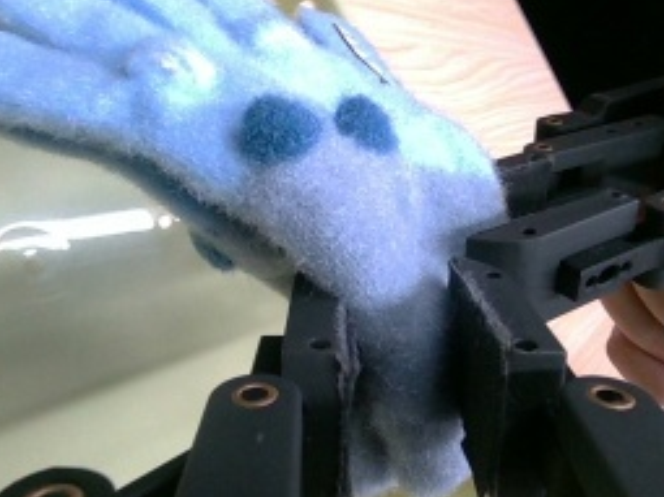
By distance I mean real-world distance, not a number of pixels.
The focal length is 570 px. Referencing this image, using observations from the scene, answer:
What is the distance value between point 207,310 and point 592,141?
14.8 cm

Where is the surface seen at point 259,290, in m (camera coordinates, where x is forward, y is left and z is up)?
(0.241, 0.031, -0.018)

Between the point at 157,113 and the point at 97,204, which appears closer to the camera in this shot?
the point at 157,113

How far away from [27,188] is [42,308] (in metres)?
0.042

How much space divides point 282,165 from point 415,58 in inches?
14.70

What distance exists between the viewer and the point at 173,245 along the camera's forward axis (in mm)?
222

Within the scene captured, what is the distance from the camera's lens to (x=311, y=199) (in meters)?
0.082

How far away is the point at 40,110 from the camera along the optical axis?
0.084m

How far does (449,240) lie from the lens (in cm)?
11.0

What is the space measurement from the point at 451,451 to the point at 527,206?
7.8 centimetres

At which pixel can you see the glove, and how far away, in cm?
(277, 154), 8.2 cm

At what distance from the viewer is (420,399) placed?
0.090 metres

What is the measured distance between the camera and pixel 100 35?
0.092 m

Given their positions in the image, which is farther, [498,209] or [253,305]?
[253,305]

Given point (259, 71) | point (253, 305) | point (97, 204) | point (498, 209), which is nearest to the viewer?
point (259, 71)

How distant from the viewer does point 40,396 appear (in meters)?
0.173

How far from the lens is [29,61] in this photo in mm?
87

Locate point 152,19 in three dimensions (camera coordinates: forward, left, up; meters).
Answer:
(0.096, 0.030, 0.038)
